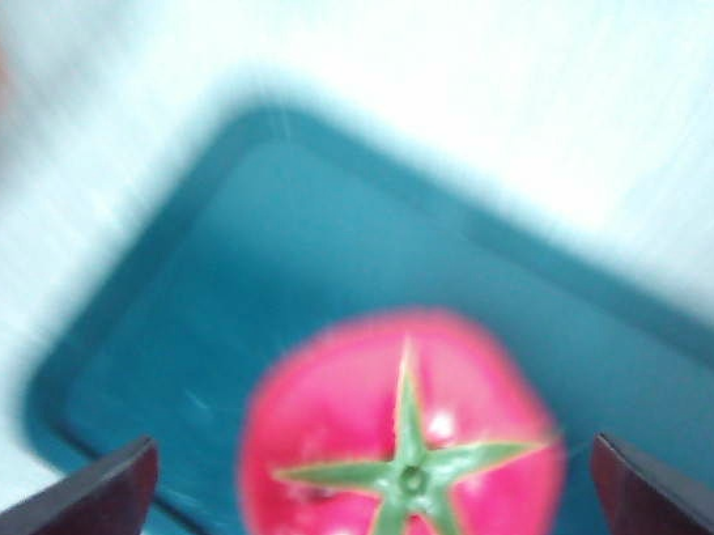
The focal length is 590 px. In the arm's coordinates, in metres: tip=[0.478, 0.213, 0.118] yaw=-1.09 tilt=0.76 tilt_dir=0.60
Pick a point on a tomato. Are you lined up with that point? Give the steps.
Tomato: pixel (403, 461)
Spot straight below the gripper: (380, 457)
Gap right in the picture ≈ 0.005 m
Gap up in the picture ≈ -0.001 m
Picture right, in the arm's axes = (cos(yaw), sin(yaw)) = (cos(-1.09), sin(-1.09)) = (0.462, -0.887)
Picture up, in the arm's axes = (-sin(yaw), cos(yaw)) = (0.887, 0.462)
Move = gap right · picture right + gap up · picture up = 0.005 · (0.462, -0.887) + (-0.001) · (0.887, 0.462) = (0.001, -0.005) m
New position = tip + move = (0.478, 0.213) + (0.001, -0.005) = (0.479, 0.208) m
Distance to move = √(0.001² + (-0.005)²) = 0.005 m
Lined up (within 0.02 m)? 0.005 < 0.02, so yes
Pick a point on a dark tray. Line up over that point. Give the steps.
Dark tray: pixel (294, 229)
Spot straight below the gripper: (380, 457)
Gap right in the picture ≈ -0.037 m
Gap up in the picture ≈ 0.091 m
Picture right, in the arm's axes = (cos(yaw), sin(yaw)) = (cos(-1.09), sin(-1.09)) = (0.462, -0.887)
Picture up, in the arm's axes = (-sin(yaw), cos(yaw)) = (0.887, 0.462)
Move = gap right · picture right + gap up · picture up = -0.037 · (0.462, -0.887) + 0.091 · (0.887, 0.462) = (0.064, 0.075) m
New position = tip + move = (0.478, 0.213) + (0.064, 0.075) = (0.542, 0.288) m
Distance to move = √(0.064² + 0.075²) = 0.099 m
Lined up before the move (within 0.02 m)? 0.099 ≥ 0.02, so no
